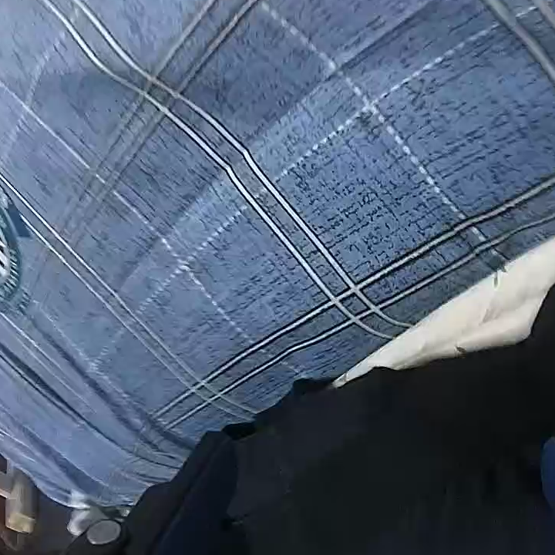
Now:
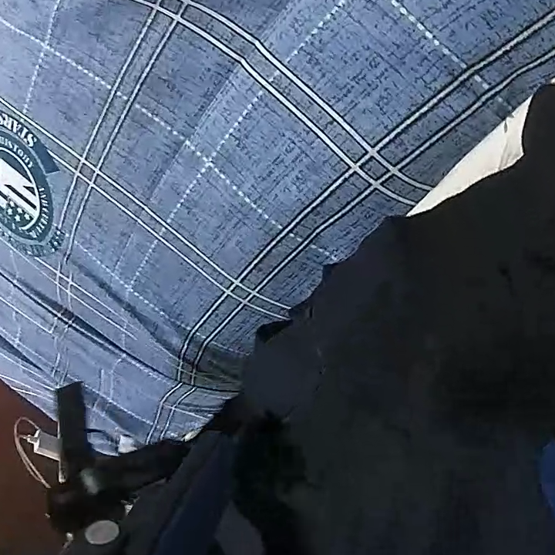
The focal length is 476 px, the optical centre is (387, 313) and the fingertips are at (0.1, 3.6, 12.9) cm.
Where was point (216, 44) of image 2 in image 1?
[203, 146]
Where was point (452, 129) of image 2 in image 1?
[441, 277]
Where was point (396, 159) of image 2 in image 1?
[378, 299]
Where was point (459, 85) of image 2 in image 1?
[454, 235]
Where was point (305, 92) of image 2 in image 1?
[291, 216]
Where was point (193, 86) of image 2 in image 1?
[175, 185]
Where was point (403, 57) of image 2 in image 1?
[399, 198]
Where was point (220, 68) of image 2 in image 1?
[205, 173]
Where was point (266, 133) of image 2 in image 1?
[246, 249]
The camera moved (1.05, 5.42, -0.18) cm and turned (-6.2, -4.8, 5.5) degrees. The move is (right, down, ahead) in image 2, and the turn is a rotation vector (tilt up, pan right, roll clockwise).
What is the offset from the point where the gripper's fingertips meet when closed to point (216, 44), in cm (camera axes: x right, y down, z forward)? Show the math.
In image 1: (203, 146)
Lens distortion: too large to triangulate
Depth ≈ 24.6 cm
Right of the camera ≈ -10.5 cm
Down from the camera ≈ -16.6 cm
Offset = (right, down, depth) - fingertips = (-10.5, -16.6, 24.6) - (0.1, 3.6, 12.9) = (-10.6, -20.2, 11.7) cm
Would closing now pinch that exact spot? no
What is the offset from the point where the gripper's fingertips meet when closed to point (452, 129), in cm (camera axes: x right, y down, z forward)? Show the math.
In image 1: (441, 277)
Lens distortion: too large to triangulate
Depth ≈ 26.0 cm
Right of the camera ≈ 3.8 cm
Down from the camera ≈ -10.7 cm
Offset = (right, down, depth) - fingertips = (3.8, -10.7, 26.0) - (0.1, 3.6, 12.9) = (3.7, -14.3, 13.1) cm
Would closing now pinch that exact spot? no
